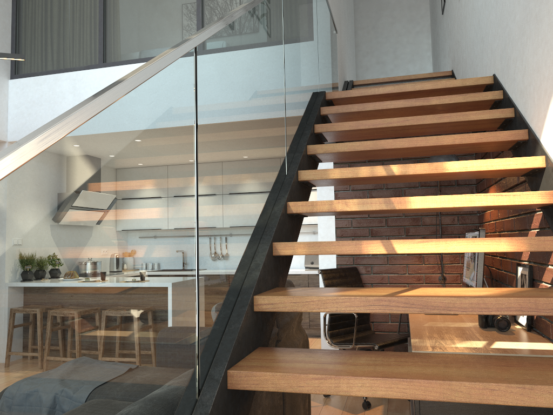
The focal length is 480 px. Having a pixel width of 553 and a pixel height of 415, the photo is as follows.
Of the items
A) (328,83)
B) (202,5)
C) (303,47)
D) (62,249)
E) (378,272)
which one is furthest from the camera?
(202,5)

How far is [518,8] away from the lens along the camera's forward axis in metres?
2.44

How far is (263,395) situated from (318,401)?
1806 millimetres

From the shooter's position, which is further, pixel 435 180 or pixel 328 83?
pixel 328 83

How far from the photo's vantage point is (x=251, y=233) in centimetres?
173

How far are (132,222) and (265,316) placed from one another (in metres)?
0.86

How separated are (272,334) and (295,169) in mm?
790

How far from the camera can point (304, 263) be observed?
6805 millimetres

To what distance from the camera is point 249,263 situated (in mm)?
1684

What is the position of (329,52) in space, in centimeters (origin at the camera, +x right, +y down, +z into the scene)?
(45, -130, 401)

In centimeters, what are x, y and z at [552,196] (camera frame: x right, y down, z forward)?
(105, -4, 182)

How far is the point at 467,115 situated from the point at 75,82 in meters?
4.14

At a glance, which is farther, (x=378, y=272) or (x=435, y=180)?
(x=378, y=272)

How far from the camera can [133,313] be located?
0.95m

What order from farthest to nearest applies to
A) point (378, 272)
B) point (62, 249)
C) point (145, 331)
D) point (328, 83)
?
point (378, 272) > point (328, 83) > point (145, 331) > point (62, 249)

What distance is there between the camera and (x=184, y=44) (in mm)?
1220

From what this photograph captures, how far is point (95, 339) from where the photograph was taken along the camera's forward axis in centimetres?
83

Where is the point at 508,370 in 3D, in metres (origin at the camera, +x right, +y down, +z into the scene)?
(0.61, 0.43, 1.25)

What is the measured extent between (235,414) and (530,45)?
2.08 meters

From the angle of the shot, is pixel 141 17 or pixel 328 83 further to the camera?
pixel 141 17

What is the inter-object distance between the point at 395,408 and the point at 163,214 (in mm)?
2999

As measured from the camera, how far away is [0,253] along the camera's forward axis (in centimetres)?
64

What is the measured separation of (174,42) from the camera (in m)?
4.92
